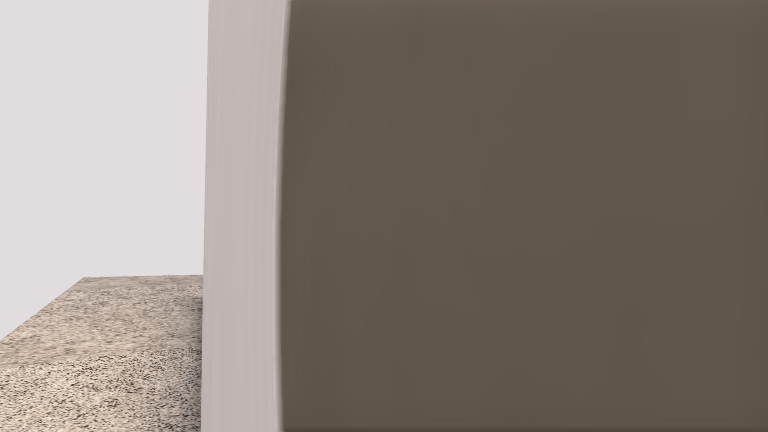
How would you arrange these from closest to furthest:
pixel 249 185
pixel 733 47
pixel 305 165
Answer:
pixel 249 185 < pixel 733 47 < pixel 305 165

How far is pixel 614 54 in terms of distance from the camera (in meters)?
0.105

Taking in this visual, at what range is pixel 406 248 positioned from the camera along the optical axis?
21.1 centimetres

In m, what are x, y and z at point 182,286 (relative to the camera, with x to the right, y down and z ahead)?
(-1.225, 0.429, 2.955)

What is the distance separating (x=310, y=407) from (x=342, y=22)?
290 mm

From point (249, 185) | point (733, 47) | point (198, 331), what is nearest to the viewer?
point (249, 185)

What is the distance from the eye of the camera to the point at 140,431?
47.54 inches

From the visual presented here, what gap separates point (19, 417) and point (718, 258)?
1624mm

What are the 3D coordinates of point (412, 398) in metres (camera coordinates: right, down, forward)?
(0.012, 0.076, 0.202)

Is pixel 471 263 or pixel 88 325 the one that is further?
pixel 88 325

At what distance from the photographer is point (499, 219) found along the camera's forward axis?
145mm

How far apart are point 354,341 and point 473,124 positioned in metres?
0.164

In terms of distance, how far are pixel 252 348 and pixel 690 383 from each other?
0.294 ft

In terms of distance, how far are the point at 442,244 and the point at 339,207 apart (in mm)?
147

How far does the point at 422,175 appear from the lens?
19.7 cm

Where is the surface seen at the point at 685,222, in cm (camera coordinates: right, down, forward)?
(5.5, 0.1, 8.9)

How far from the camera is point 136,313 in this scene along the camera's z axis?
230.2 cm

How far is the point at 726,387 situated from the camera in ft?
0.267

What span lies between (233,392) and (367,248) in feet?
0.718

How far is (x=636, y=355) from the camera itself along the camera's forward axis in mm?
98

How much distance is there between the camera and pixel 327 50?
0.356 m

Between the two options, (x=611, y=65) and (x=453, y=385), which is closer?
(x=611, y=65)

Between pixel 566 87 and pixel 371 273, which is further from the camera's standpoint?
pixel 371 273
